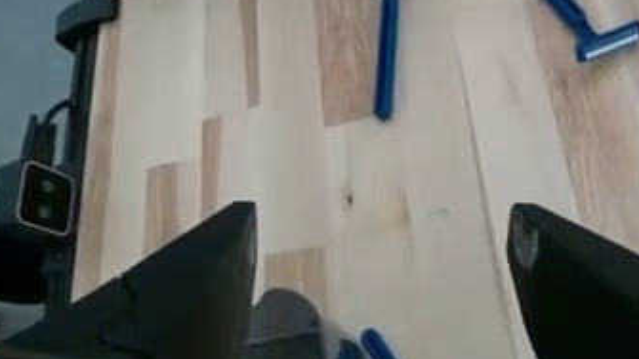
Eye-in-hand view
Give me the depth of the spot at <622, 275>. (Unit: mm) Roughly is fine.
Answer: The depth is 76 millimetres.
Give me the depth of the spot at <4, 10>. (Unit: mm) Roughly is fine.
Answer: The depth is 2010 millimetres.
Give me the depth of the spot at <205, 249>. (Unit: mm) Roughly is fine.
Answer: The depth is 86 millimetres.
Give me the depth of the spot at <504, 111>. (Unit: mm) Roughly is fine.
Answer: The depth is 350 millimetres.
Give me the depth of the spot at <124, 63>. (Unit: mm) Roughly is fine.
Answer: The depth is 474 millimetres.
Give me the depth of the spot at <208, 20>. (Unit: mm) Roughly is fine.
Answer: The depth is 458 millimetres.
